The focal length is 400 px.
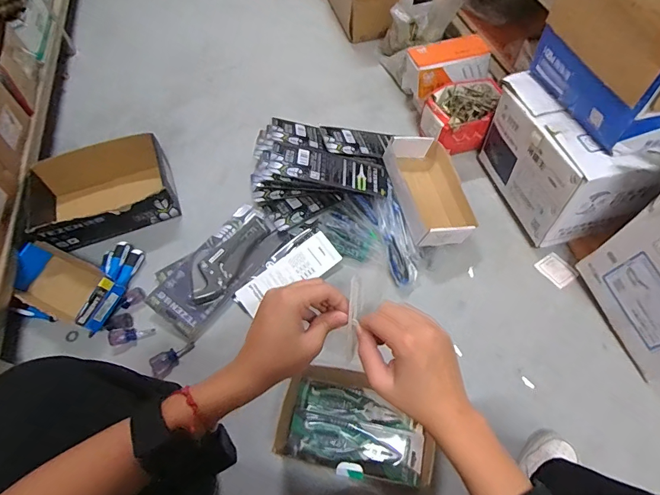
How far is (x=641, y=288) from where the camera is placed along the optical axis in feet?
2.247

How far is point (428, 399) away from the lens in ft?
0.996

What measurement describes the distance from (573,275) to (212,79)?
1.109 meters

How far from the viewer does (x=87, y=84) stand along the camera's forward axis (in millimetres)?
1213

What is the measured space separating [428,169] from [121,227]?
2.337 ft

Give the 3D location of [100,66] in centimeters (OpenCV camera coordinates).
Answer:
(-70.9, -55.9, 124.6)

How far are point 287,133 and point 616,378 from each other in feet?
2.694

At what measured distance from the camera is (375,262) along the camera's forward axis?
852 millimetres

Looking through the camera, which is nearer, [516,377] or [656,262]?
[656,262]

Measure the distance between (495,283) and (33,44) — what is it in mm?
1287

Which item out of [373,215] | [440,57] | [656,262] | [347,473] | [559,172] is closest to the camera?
[347,473]

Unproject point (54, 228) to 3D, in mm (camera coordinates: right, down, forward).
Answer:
(-555, -38, 814)

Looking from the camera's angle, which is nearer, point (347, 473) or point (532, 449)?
point (347, 473)

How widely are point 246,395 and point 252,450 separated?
1.362ft

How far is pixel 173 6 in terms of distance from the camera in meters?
1.392

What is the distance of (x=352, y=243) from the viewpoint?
0.867m

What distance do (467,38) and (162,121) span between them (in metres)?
0.845

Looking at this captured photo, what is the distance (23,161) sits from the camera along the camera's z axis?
888mm

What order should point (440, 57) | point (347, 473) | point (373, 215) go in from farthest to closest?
point (440, 57) → point (373, 215) → point (347, 473)

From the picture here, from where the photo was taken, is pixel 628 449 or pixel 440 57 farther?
pixel 440 57

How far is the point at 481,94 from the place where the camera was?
3.184 feet

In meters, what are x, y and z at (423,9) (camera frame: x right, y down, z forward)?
(0.263, -0.667, 1.128)

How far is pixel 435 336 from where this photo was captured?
0.321 metres
